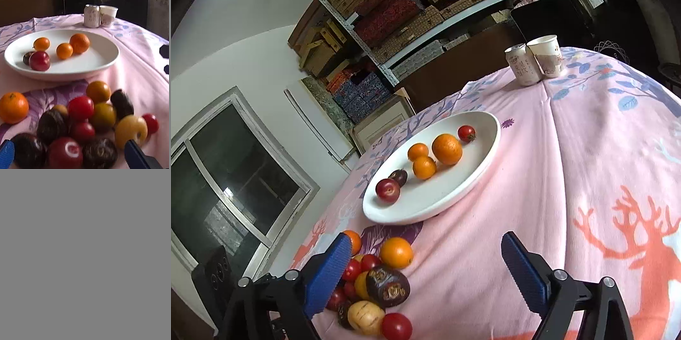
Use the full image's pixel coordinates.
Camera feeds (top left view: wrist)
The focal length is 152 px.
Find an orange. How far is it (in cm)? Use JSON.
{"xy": [12, 107], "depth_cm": 19.1}
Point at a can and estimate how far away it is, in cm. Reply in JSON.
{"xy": [92, 16], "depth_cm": 51.0}
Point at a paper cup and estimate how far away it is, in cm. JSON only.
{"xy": [108, 16], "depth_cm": 51.4}
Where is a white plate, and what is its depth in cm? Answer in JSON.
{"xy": [105, 58], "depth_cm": 32.9}
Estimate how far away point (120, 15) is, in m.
1.258
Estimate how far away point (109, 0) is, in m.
1.139
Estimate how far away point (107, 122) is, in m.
0.181
